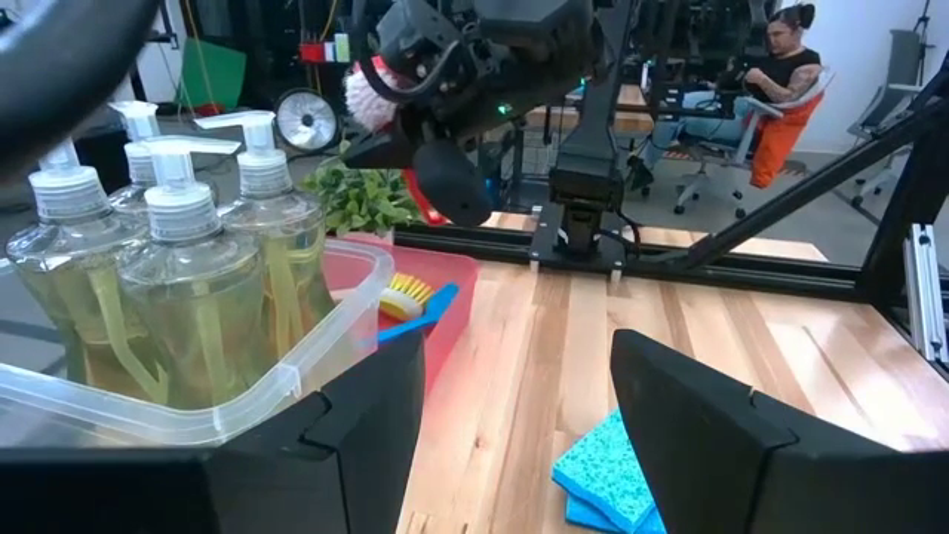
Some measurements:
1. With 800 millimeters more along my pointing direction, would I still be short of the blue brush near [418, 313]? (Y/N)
N
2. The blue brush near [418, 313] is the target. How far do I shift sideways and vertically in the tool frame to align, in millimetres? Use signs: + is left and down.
[+74, +161]
